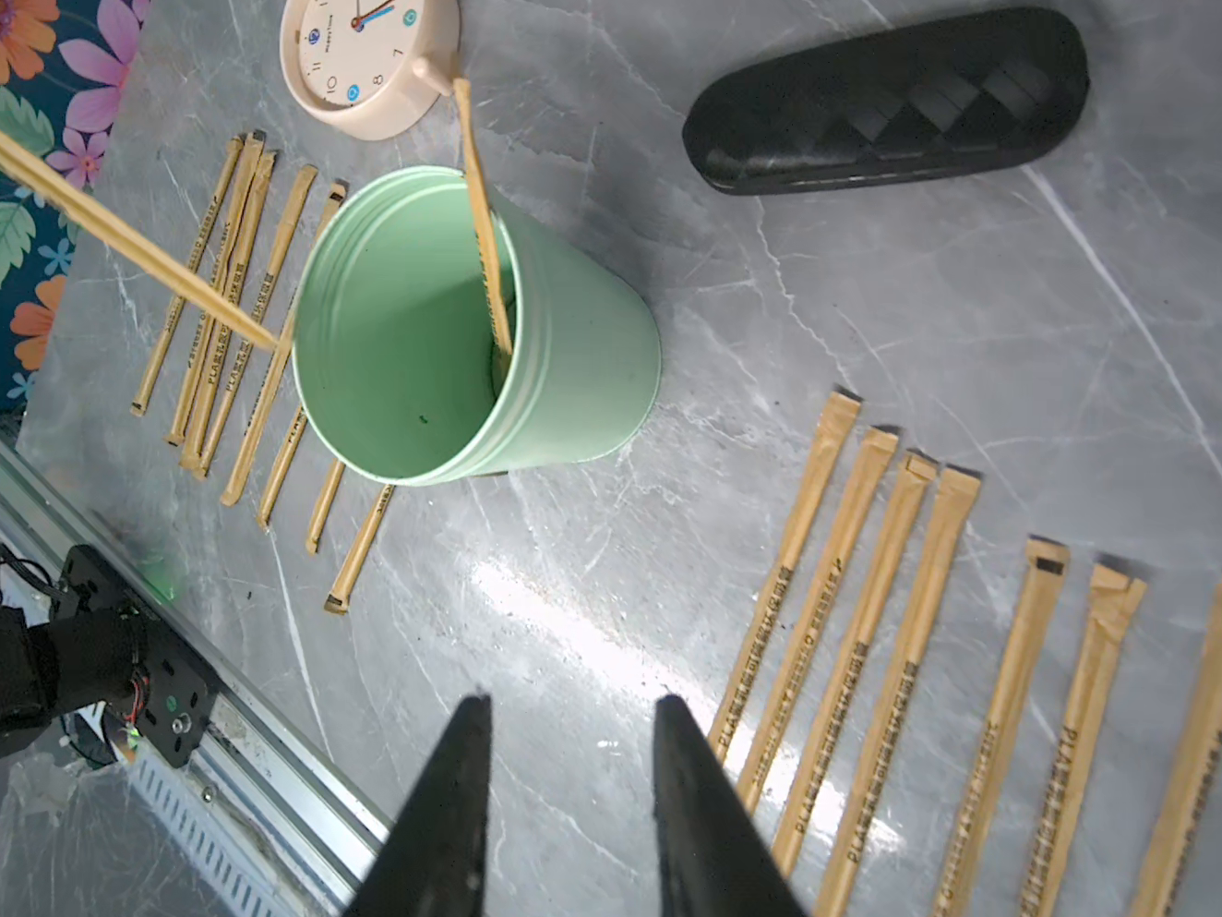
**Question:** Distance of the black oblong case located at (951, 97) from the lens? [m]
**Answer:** 0.259 m

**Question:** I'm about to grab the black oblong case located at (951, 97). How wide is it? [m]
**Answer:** 0.062 m

